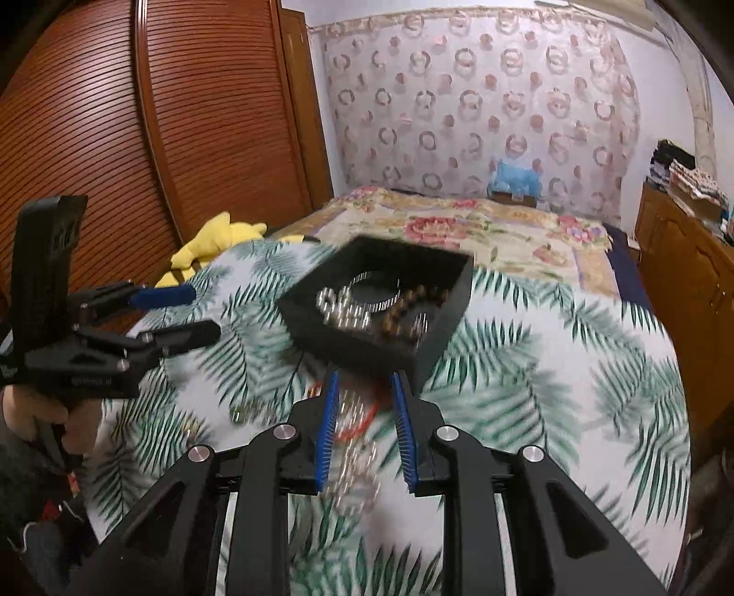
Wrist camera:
Input: Point (289,98) is how far from the camera?
A. 505 millimetres B. 1052 millimetres
Output: B
Input: Point (304,221) is how far from the camera?
A. 1196 millimetres B. 1948 millimetres
Output: A
Input: Point (403,314) is how far from the camera?
A. 141 millimetres B. 525 millimetres C. 272 millimetres D. 73 millimetres
Output: C
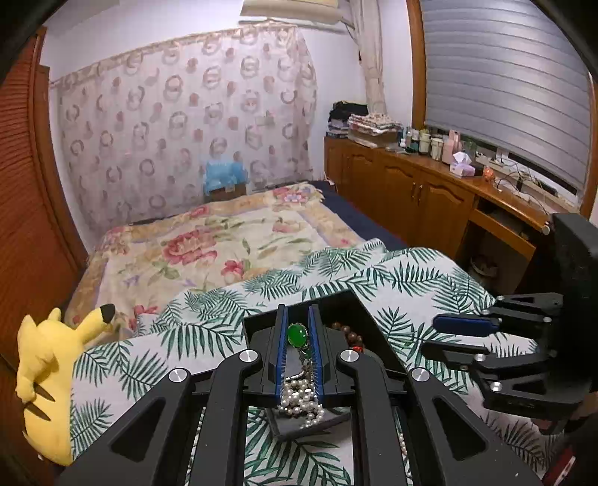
Input: Point (125,144) is how far from the camera?
A. 1296 millimetres B. 432 millimetres C. 749 millimetres
Output: A
Input: Point (280,225) is how far from the camera?
A. 1077 millimetres B. 297 millimetres C. 456 millimetres D. 701 millimetres
Output: A
Input: Point (471,398) is how far from the camera?
A. 277 millimetres B. 111 millimetres C. 175 millimetres
Output: C
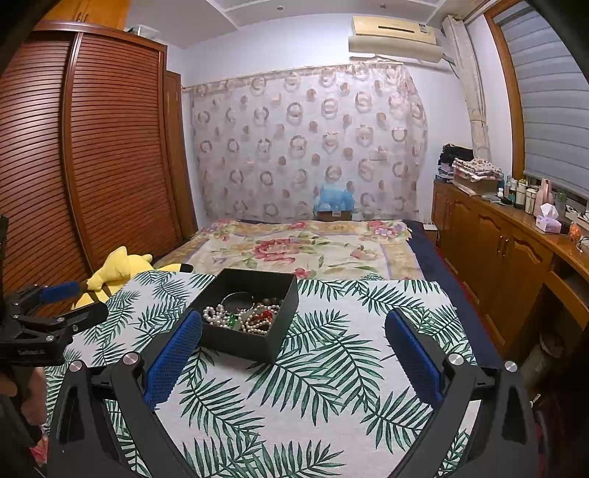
Input: Point (276,85) is how far from the camera?
A. 1735 millimetres B. 1166 millimetres
Output: A
Input: Point (438,200) is how far from the camera?
A. 1106 millimetres B. 2842 millimetres C. 1773 millimetres D. 690 millimetres
Output: C
Input: Point (209,200) is how far from the camera?
A. 2339 millimetres B. 1064 millimetres
Output: A
